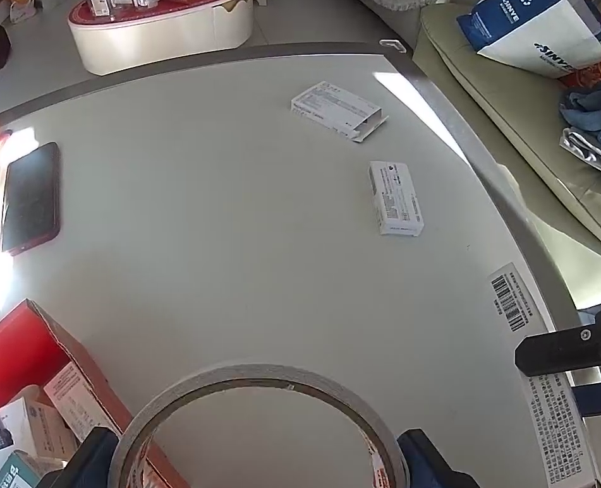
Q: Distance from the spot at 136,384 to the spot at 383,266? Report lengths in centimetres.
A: 20.2 centimetres
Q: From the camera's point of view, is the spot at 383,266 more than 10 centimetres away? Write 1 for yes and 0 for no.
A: 1
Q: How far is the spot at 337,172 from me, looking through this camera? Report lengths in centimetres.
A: 35.5 centimetres
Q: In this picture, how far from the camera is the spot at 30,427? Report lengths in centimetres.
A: 17.2 centimetres
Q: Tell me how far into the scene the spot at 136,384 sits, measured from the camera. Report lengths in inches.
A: 9.3 inches
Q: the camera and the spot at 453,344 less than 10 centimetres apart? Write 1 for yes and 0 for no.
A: 0
